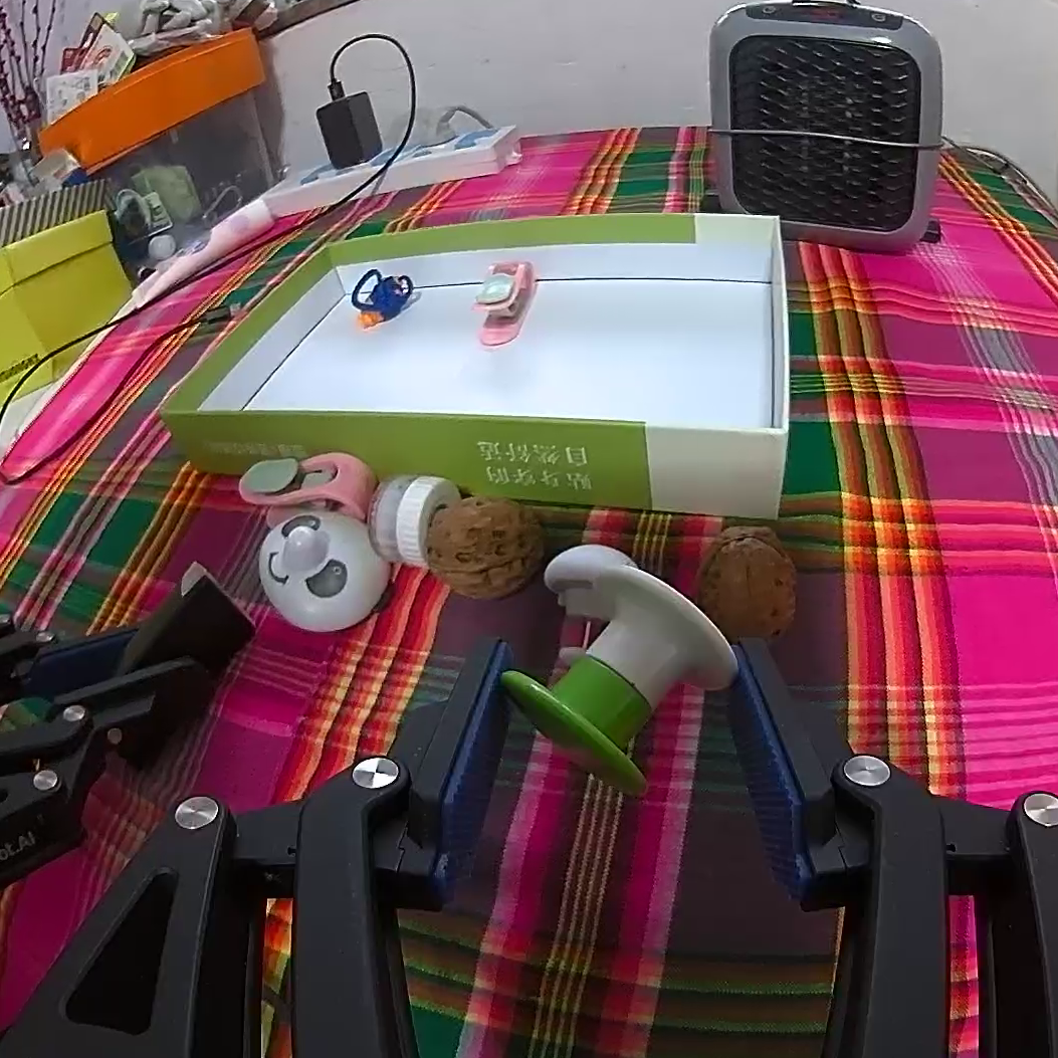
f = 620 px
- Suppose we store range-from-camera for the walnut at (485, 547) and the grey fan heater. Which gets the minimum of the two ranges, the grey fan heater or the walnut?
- the walnut
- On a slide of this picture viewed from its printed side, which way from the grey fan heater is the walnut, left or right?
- left
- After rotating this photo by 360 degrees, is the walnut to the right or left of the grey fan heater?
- left
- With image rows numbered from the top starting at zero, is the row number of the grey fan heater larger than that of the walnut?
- no
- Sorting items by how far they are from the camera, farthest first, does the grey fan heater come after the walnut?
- no
